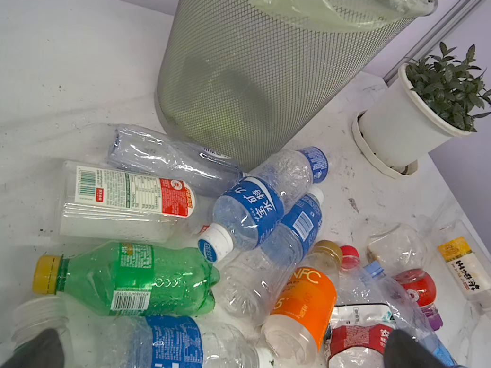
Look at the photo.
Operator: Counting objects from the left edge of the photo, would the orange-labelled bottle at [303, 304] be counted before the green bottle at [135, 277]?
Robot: no
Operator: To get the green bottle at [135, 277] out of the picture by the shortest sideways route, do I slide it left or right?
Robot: left
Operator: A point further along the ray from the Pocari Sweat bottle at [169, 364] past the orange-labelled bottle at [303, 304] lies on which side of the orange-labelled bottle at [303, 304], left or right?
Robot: right
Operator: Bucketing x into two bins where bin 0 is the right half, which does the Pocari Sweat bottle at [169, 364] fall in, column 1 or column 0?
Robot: column 1
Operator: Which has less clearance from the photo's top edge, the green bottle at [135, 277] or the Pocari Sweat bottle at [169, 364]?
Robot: the green bottle
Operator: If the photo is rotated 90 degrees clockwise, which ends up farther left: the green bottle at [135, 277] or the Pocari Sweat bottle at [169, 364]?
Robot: the Pocari Sweat bottle
